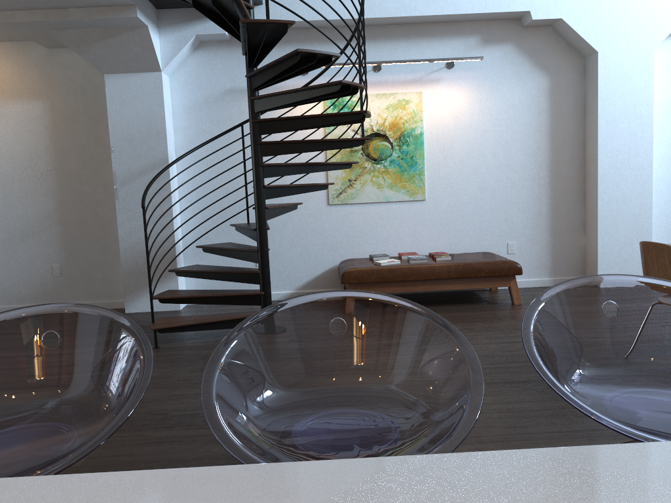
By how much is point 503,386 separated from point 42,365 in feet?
9.33

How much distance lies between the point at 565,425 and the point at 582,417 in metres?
0.15

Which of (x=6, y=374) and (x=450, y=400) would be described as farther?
(x=6, y=374)

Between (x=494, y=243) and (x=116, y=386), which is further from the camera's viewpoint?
(x=494, y=243)

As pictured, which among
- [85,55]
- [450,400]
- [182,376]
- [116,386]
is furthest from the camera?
[85,55]

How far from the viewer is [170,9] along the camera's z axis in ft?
19.7

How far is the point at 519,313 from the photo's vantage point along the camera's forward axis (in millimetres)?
5429

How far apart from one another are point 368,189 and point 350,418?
5.47 metres

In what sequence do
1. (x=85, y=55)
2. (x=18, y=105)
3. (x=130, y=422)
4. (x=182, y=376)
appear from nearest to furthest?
(x=130, y=422), (x=182, y=376), (x=85, y=55), (x=18, y=105)

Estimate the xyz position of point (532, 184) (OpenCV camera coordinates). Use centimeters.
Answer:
(223, -76, 658)

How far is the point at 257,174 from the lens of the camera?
5.01m

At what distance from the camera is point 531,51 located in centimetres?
642

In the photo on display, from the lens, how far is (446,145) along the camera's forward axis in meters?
6.51

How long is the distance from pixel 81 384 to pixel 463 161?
18.9ft

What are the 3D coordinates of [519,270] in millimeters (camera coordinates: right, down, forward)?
(1820, 185, 5755)

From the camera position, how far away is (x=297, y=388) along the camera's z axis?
126 cm

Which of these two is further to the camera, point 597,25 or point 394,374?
point 597,25

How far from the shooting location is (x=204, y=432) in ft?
10.1

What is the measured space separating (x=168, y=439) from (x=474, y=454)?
8.23 feet

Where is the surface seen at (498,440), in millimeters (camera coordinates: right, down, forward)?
(786, 913, 2805)

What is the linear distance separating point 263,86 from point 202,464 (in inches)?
126

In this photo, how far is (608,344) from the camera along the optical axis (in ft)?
4.38

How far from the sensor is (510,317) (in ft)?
17.4
